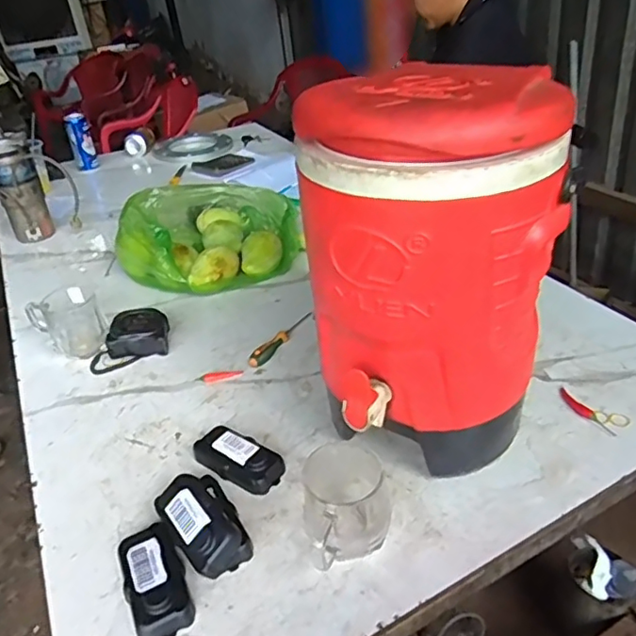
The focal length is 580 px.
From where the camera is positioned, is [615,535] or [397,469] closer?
[397,469]

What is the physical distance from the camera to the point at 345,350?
0.571 m

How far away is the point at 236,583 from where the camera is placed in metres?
0.545

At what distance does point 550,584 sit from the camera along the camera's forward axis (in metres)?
0.926

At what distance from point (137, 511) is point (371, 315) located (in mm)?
333

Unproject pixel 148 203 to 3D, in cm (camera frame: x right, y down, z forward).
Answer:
(-30.5, -20.7, 104.4)

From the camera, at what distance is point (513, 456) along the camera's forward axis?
2.069 feet

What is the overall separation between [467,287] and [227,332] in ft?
1.598

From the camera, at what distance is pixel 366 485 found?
1.911 ft

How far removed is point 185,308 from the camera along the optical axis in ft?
3.033

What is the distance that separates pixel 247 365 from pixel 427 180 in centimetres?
45.4

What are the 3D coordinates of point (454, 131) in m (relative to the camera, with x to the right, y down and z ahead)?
(0.096, -0.131, 0.402)

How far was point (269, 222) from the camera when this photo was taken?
1091 mm

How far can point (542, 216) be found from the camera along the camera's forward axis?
0.463 meters

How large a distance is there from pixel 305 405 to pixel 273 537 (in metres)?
0.189

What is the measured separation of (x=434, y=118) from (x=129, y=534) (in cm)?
49.3

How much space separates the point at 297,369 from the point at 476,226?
1.370ft

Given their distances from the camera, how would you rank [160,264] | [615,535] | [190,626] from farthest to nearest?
[615,535] > [160,264] > [190,626]

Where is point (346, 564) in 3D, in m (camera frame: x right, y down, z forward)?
(0.027, 0.229, 0.548)

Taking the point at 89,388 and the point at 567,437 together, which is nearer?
the point at 567,437

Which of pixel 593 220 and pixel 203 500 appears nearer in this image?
pixel 203 500

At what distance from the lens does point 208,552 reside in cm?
54.3

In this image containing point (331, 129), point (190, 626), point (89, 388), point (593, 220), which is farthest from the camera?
point (593, 220)
